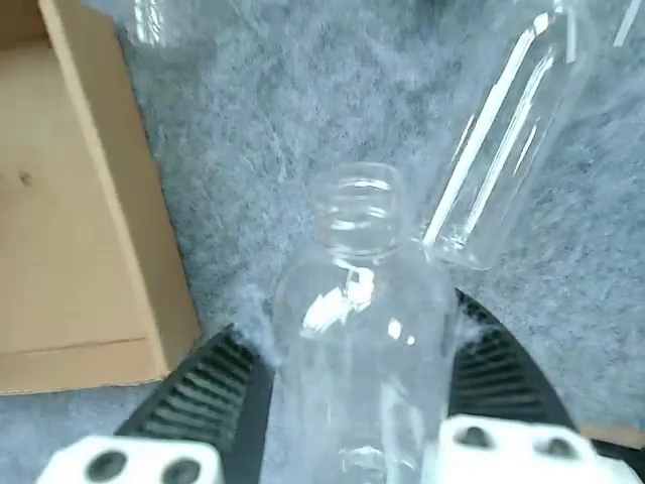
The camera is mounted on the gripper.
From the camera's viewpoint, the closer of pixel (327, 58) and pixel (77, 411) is pixel (327, 58).
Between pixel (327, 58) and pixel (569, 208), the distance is 12 cm.
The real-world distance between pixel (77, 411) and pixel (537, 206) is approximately 27 cm.
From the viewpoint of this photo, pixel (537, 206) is 20 cm away.
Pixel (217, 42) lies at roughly 19 cm from the camera.
